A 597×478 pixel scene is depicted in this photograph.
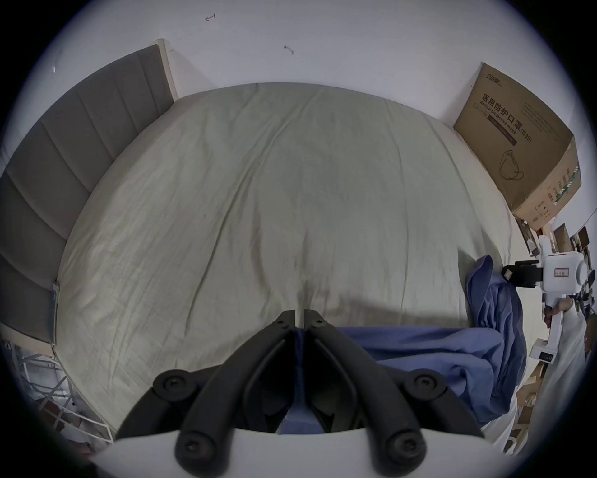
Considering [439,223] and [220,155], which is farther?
[220,155]

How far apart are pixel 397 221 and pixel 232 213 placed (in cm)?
24.5

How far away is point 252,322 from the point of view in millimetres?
175

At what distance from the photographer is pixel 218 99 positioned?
0.474m

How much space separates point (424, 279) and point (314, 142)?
0.318m

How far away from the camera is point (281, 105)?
42.1 cm

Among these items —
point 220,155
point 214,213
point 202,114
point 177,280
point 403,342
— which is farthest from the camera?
point 202,114

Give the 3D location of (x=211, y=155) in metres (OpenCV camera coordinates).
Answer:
(-0.173, -0.167, 0.299)

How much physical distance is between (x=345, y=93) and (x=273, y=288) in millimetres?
751

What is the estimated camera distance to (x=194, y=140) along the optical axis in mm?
330

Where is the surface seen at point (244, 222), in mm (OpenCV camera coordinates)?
(-73, -24, 231)

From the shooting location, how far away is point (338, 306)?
0.616 ft

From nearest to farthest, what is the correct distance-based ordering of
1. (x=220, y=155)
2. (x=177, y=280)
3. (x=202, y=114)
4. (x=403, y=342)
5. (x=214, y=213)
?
(x=403, y=342) < (x=177, y=280) < (x=214, y=213) < (x=220, y=155) < (x=202, y=114)

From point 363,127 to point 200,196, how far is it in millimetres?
412

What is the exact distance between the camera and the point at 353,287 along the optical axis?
198mm

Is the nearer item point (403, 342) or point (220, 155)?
point (403, 342)

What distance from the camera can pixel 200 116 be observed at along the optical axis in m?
0.401

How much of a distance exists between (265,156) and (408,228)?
27.3 centimetres

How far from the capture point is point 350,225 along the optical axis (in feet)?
0.777

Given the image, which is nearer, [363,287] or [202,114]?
[363,287]

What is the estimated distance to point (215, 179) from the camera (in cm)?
26.7

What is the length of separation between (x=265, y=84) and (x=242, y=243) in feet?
2.426

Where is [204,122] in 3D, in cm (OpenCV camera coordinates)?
(-26.2, -32.5, 37.6)
